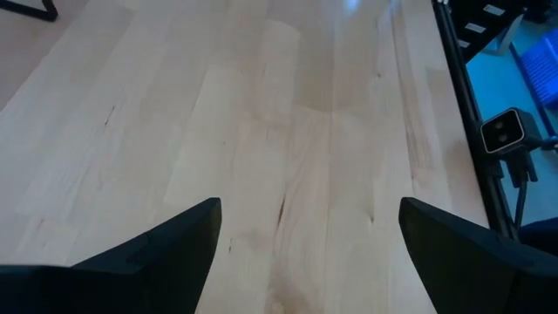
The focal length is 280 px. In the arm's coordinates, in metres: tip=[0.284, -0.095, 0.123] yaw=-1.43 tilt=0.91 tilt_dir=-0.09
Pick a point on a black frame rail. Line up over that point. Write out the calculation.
Black frame rail: pixel (47, 16)
Spot straight below the gripper: (247, 267)
Gap right in the picture ≈ -0.215 m
Gap up in the picture ≈ 0.222 m
Picture right, in the arm's axes = (cos(yaw), sin(yaw)) = (cos(-1.43), sin(-1.43)) = (0.140, -0.990)
Picture up, in the arm's axes = (-sin(yaw), cos(yaw)) = (0.990, 0.140)
Move = gap right · picture right + gap up · picture up = -0.215 · (0.140, -0.990) + 0.222 · (0.990, 0.140) = (0.190, 0.244) m
New position = tip + move = (0.284, -0.095) + (0.190, 0.244) = (0.474, 0.149) m
Distance to move = √(0.190² + 0.244²) = 0.309 m
Already lined up (within 0.02 m)? 0.309 ≥ 0.02, so no
